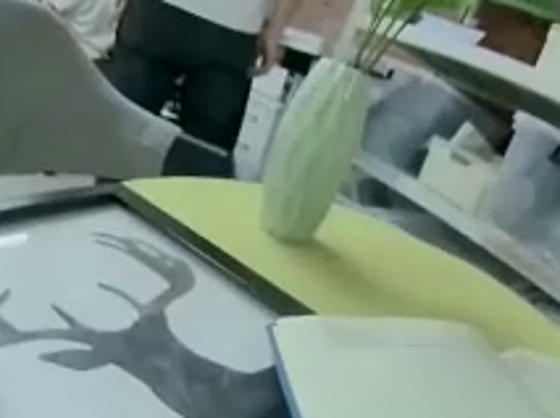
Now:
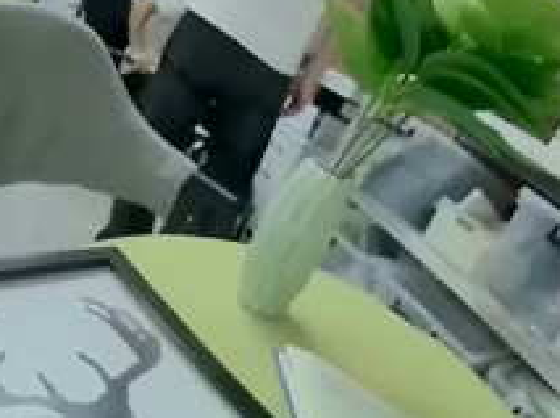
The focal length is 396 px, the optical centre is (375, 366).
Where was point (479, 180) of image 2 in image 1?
[468, 113]
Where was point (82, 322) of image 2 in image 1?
[95, 254]
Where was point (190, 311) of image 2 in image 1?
[214, 240]
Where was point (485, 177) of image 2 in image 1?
[473, 110]
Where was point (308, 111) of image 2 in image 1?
[277, 73]
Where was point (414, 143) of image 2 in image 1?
[394, 85]
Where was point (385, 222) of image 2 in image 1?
[375, 171]
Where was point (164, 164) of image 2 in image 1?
[146, 131]
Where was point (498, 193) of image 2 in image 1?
[488, 125]
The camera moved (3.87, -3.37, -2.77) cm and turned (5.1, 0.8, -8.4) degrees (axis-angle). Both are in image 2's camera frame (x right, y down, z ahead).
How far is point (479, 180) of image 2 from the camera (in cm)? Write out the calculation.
In image 1: (468, 113)
Lens distortion: too large to triangulate
Depth ≈ 113.6 cm
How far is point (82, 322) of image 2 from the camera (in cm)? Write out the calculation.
In image 1: (95, 254)
Lens distortion: too large to triangulate
Depth ≈ 19.8 cm
